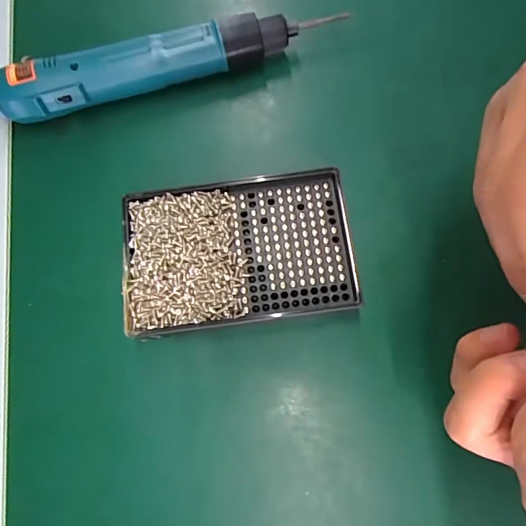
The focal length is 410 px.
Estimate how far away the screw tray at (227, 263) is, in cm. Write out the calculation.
Opposite edges: (122, 272), (351, 237)
Real span ≈ 14.6 cm
Span in pixels = √((351 − 122)² + (272 − 237)²) = 232 px
Distance from the camera = focal length × real span / span in pixels = 410 × 14.6 / 232 = 25.8 cm
